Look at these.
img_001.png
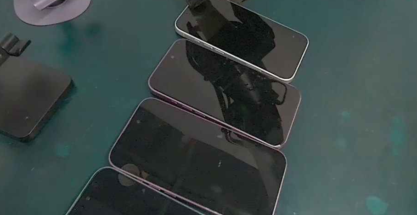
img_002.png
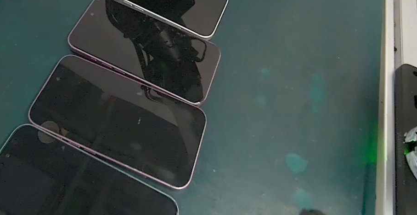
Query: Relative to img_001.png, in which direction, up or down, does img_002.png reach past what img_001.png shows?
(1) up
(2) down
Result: 2
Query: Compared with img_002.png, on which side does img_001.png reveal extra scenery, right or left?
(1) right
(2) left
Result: 2
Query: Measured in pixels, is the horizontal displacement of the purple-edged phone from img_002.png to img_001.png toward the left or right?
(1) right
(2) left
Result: 1
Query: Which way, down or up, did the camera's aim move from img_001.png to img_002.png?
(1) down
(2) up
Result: 1
